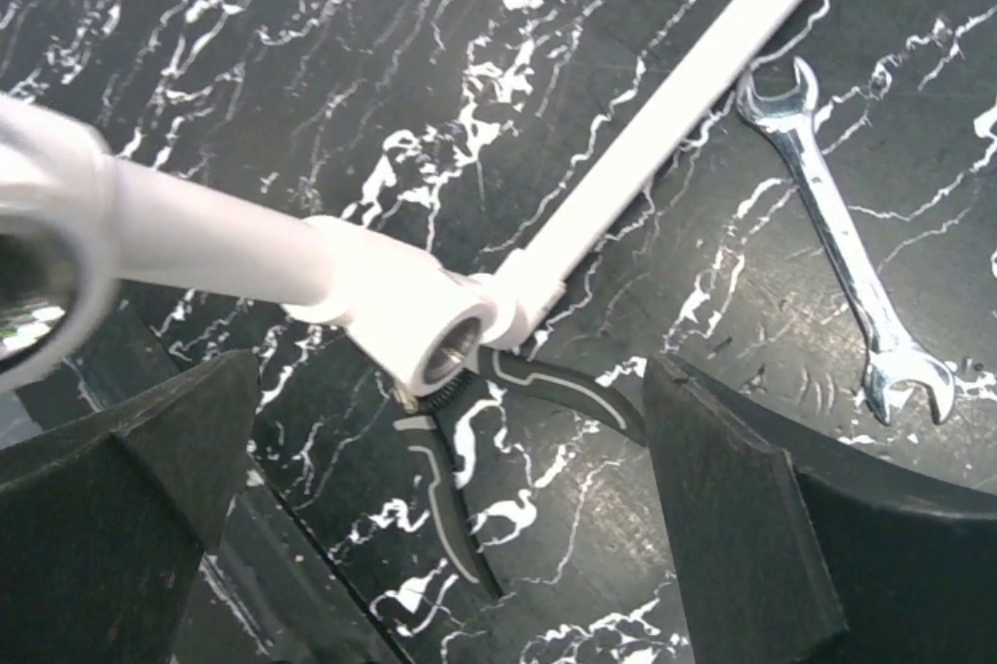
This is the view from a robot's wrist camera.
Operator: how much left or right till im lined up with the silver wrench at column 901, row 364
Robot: Right: 19.3 centimetres
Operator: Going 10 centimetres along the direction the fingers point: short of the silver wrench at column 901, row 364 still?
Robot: No
